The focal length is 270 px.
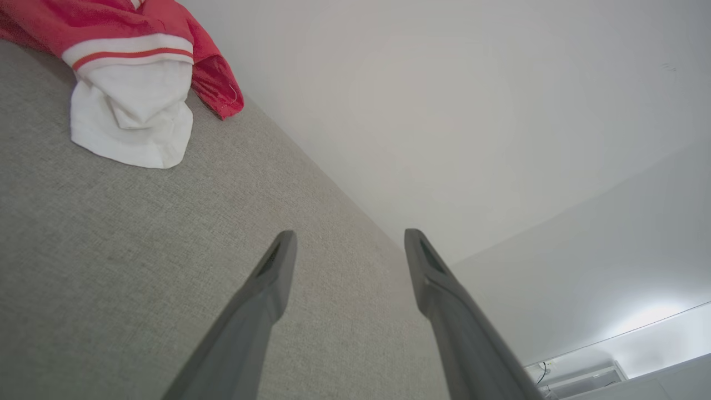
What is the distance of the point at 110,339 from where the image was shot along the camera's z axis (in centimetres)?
13.5

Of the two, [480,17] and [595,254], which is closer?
[480,17]

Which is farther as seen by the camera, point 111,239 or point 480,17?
point 480,17

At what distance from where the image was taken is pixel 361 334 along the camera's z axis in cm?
27.0

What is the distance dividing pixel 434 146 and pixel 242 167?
1.467 ft

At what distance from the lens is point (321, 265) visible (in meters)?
0.280

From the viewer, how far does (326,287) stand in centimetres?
26.9

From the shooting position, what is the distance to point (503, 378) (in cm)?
5.2

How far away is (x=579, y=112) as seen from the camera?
1.799ft

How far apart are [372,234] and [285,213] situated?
172 millimetres

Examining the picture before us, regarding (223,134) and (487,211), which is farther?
(487,211)

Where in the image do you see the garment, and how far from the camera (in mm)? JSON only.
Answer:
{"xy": [127, 83], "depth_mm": 177}

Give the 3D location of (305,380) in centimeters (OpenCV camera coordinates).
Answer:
(-3.6, 14.3, 20.2)

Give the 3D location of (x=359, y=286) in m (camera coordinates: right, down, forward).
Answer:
(0.007, 0.108, 0.310)

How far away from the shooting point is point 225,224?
0.217 meters

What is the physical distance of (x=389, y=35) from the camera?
0.474 metres

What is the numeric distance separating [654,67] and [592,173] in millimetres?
242

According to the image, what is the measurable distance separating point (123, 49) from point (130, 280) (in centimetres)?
14.8
